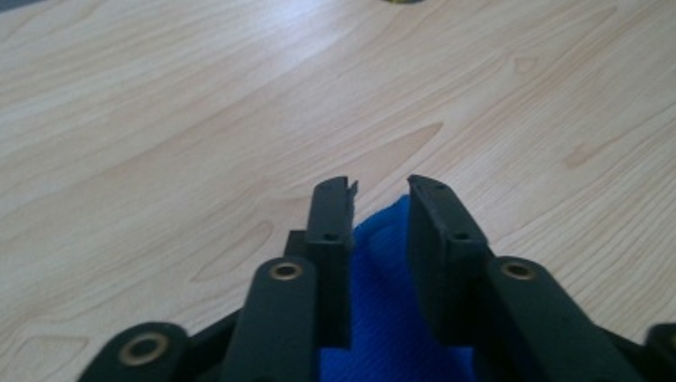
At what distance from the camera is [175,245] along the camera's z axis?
0.152 m

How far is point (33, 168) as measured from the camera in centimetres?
16.3

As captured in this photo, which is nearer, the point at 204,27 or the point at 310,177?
the point at 310,177

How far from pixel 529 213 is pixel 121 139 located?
7.26 inches

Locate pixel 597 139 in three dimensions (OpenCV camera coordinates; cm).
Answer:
(13.3, -2.6, 19.9)

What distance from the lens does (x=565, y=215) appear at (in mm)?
174

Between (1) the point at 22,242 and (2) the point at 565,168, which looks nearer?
(1) the point at 22,242

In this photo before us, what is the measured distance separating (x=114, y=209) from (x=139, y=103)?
57mm

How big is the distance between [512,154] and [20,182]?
0.218m

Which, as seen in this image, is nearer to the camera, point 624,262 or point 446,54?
point 624,262

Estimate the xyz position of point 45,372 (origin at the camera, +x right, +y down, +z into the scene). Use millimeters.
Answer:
(-95, 59, 127)

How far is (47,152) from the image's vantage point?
0.168 m

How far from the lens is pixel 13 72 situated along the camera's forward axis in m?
0.188

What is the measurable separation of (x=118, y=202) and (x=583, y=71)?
0.827 ft

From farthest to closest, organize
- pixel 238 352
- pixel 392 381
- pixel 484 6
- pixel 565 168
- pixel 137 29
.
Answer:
pixel 484 6 > pixel 137 29 > pixel 565 168 > pixel 392 381 > pixel 238 352

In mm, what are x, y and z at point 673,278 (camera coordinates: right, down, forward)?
(141, 37, 163)

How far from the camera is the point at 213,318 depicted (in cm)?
14.0

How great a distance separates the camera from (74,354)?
13.0 centimetres

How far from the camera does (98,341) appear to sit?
133 millimetres

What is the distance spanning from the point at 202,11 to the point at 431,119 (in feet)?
0.470

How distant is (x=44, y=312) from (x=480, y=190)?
177mm

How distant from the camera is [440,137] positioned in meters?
0.190

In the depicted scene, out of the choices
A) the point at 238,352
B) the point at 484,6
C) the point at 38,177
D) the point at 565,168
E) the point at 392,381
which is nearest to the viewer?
the point at 238,352
